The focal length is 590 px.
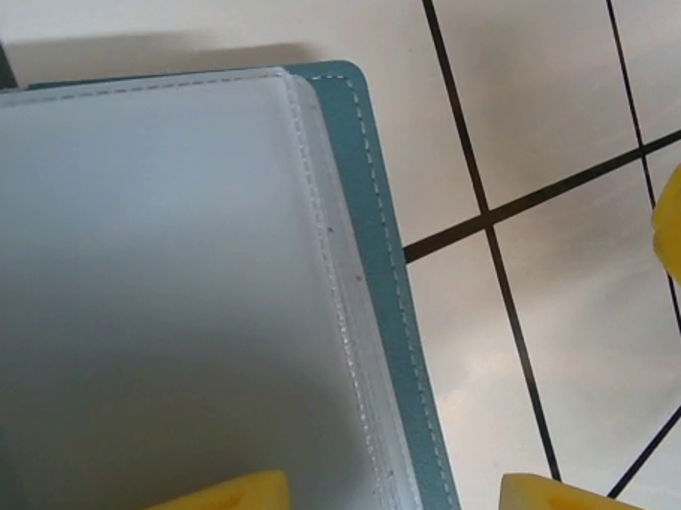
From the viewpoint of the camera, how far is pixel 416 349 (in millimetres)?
115

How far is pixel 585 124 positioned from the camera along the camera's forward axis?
19.2 centimetres

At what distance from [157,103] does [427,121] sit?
0.240 feet

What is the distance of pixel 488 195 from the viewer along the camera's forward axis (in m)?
0.157

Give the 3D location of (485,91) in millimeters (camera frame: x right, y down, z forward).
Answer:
(40, -44, 160)

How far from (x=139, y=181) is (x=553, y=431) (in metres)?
0.134

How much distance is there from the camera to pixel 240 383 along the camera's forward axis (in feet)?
0.307

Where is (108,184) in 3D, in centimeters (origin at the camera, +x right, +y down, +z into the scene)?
(-3.2, -1.0, 8.6)

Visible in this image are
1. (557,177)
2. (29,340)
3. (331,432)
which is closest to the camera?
(29,340)

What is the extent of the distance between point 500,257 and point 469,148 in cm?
3.0

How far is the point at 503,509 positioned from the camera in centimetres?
8.7

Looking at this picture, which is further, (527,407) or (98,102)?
(527,407)

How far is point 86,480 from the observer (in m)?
0.080

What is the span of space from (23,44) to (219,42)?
0.033 m

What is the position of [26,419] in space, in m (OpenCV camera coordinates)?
(-0.040, 0.021, 0.077)

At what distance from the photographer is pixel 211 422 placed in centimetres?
9.0

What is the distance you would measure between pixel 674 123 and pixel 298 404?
8.39 inches

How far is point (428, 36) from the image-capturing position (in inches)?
5.85

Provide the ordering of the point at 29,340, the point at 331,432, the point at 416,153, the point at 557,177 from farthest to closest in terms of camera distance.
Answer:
the point at 557,177, the point at 416,153, the point at 331,432, the point at 29,340

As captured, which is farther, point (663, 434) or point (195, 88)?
point (663, 434)

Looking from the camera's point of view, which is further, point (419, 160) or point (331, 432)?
point (419, 160)

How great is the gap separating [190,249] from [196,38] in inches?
1.69

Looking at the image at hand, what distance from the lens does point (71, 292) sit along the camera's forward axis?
82mm
